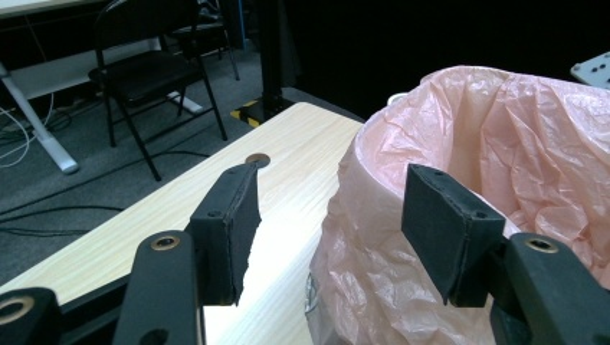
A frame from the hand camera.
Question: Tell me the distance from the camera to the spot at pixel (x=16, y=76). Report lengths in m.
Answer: It's about 1.52 m away.

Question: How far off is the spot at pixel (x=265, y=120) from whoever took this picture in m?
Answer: Approximately 1.86 m.

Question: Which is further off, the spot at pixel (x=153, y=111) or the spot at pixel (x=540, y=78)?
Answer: The more distant is the spot at pixel (x=153, y=111).

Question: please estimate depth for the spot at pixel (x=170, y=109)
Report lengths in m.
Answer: Depth: 1.97 m.

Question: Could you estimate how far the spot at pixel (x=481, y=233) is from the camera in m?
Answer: Approximately 0.07 m.

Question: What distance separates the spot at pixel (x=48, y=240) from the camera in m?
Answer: Roughly 1.24 m from the viewpoint.

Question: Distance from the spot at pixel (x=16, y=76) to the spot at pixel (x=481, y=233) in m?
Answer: Roughly 2.11 m in a straight line.

